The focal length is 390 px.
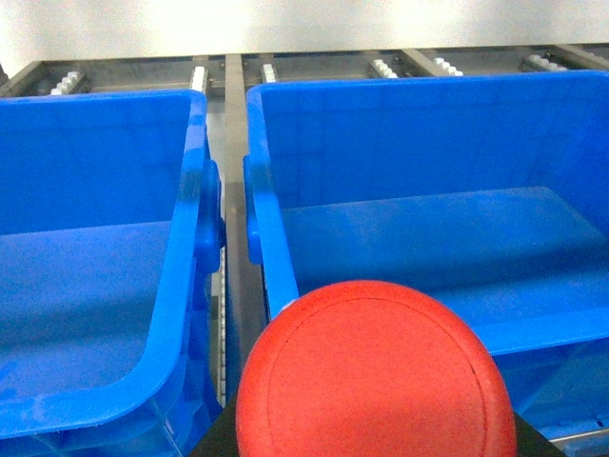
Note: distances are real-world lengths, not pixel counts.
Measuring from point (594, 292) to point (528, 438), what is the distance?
42.9 centimetres

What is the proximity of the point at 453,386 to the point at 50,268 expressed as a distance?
458mm

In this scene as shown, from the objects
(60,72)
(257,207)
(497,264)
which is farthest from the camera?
(60,72)

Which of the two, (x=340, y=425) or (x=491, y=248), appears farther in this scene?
(x=491, y=248)

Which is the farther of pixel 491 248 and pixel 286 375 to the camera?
pixel 491 248

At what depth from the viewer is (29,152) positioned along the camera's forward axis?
0.381 metres

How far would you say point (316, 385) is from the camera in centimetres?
7.2

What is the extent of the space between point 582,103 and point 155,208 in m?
0.528

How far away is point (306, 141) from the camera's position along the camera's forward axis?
43.0cm

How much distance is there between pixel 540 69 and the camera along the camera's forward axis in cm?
106.4

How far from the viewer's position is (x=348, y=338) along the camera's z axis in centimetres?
7.5

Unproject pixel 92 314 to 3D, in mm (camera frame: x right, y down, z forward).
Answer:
(-214, 77, 373)

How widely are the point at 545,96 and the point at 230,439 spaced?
0.513 meters

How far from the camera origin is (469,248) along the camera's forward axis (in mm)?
454

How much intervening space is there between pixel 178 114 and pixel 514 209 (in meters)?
0.428

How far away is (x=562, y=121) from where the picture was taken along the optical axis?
1.553 feet

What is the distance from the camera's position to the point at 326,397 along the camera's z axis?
0.070m

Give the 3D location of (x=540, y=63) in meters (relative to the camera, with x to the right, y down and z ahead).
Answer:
(0.643, -0.488, 1.067)

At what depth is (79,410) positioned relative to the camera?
14.0 centimetres

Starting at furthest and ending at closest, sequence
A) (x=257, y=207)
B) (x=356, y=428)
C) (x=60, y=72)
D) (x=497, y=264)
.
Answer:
(x=60, y=72) > (x=497, y=264) > (x=257, y=207) > (x=356, y=428)

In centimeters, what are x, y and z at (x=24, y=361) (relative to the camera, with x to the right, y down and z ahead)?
(-25.3, 11.0, 33.6)

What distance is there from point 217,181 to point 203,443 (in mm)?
272

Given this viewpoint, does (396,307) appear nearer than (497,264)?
Yes
